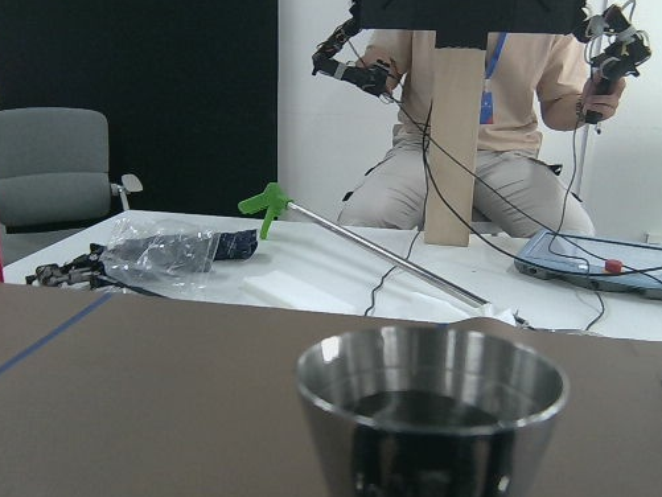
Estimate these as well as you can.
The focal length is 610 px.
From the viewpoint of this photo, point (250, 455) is 471 mm away.
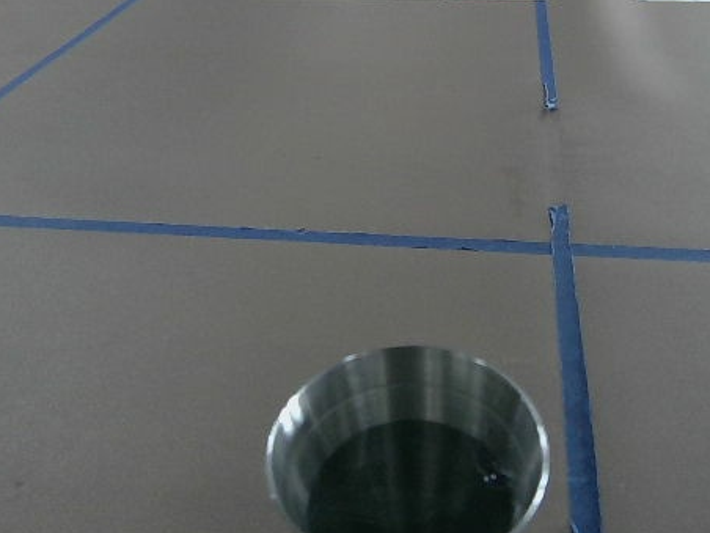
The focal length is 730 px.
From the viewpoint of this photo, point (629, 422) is 271 mm away.
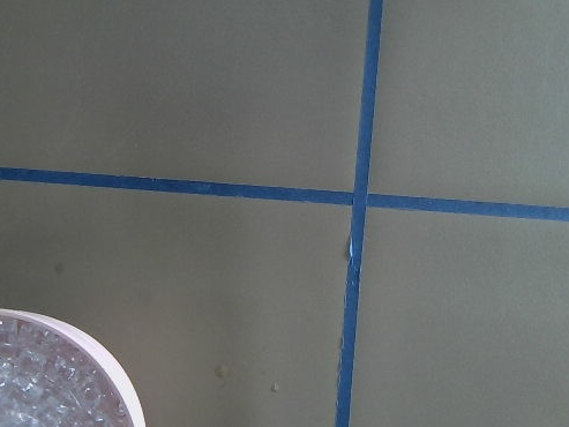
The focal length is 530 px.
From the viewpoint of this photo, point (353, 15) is 419 mm away.
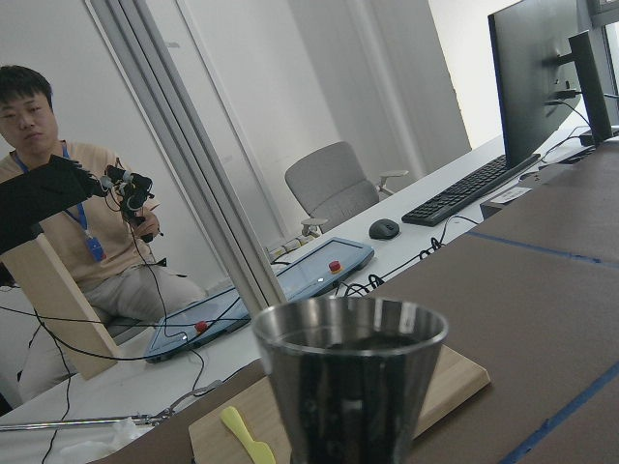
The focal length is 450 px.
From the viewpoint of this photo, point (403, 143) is 2659 mm away.
